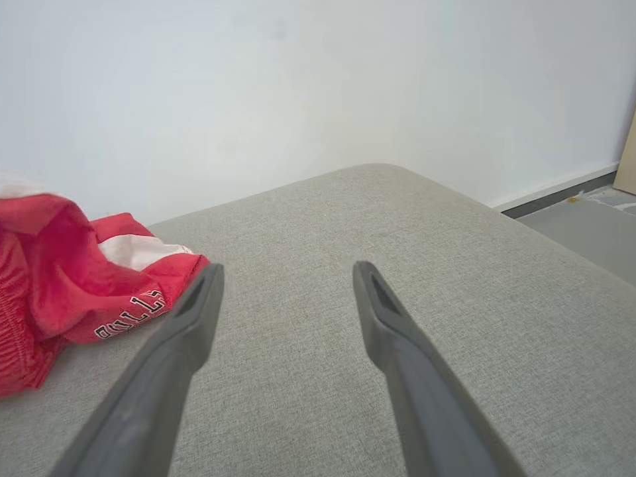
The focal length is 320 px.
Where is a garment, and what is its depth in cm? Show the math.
Position in the image: (12, 279)
Edge pixels: (15, 391), (44, 191)
Span in the image = sqrt((44 - 15)**2 + (391 - 191)**2) = 202 px
Real span ~ 13.9 cm
Depth = focal length * real span / span in the image = 320 * 13.9 / 202 = 22.0 cm
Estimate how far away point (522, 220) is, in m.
0.85
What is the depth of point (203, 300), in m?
0.09
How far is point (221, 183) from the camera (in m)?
0.62
